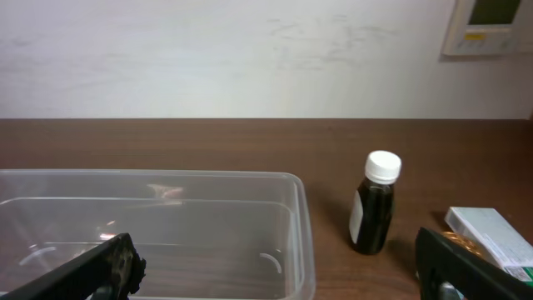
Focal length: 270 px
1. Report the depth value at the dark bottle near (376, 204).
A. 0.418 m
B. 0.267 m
B
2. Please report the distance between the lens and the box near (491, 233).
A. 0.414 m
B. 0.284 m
B
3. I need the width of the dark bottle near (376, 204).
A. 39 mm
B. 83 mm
A
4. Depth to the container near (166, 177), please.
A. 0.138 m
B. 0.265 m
B
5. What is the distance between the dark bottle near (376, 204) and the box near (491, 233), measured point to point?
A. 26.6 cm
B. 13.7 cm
B
